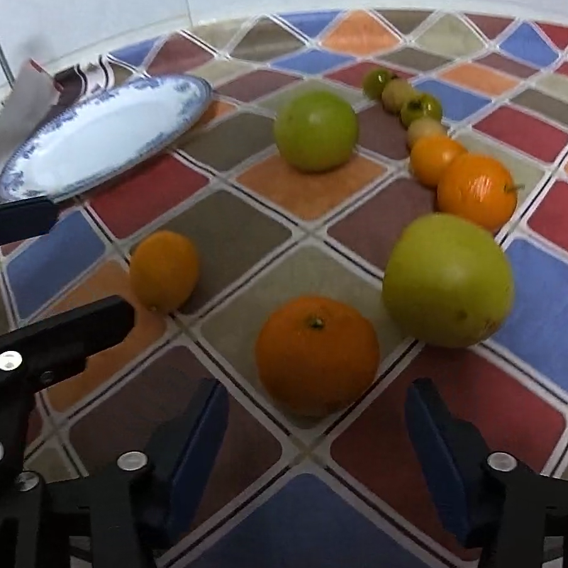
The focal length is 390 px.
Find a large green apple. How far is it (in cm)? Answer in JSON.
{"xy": [316, 131], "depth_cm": 19.9}
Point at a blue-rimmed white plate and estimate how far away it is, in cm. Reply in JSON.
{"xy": [123, 125], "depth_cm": 29.9}
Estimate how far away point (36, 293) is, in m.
0.184
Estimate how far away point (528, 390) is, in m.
0.130
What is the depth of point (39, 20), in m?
0.327
